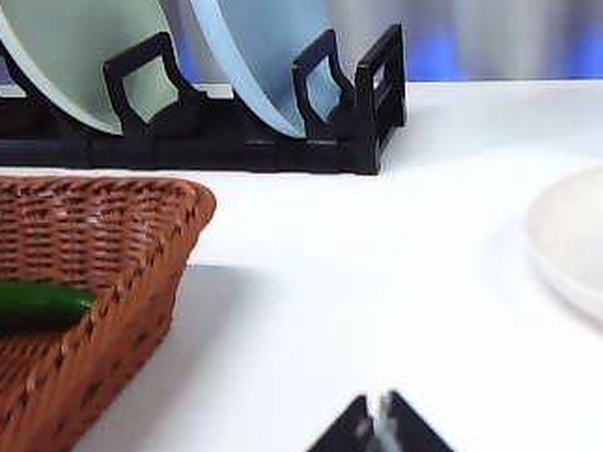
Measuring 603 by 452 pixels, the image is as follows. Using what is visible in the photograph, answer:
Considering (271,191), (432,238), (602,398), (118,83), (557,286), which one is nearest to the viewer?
(602,398)

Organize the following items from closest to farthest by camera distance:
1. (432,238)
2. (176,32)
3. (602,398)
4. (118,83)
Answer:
1. (602,398)
2. (432,238)
3. (118,83)
4. (176,32)

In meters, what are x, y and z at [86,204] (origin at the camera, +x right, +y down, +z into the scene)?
(-0.109, -0.011, 0.446)

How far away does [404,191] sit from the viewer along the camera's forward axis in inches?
22.50

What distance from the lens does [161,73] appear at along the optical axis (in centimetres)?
73.3

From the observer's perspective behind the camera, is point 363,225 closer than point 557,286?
No

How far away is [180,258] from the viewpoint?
0.38 metres

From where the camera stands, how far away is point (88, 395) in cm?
34.5

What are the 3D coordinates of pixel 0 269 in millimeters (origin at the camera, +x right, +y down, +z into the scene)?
(-159, 24, 465)

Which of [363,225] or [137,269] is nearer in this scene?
[137,269]

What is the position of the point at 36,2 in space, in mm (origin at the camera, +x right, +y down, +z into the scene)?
(-193, -164, 649)

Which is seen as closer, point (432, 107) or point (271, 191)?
point (271, 191)

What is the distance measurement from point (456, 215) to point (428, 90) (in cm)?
28.0

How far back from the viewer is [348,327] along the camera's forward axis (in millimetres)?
420

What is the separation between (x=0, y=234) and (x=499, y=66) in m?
0.50

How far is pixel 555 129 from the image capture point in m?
0.65

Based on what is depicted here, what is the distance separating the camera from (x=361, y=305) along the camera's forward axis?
1.442ft

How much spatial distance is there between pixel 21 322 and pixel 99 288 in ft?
0.17

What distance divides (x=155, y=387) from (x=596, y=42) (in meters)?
0.56

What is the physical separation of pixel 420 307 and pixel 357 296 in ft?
0.12

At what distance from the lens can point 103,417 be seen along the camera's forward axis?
0.37 meters

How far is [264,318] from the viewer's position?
1.435 feet

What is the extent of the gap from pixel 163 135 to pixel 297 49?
12.7 centimetres
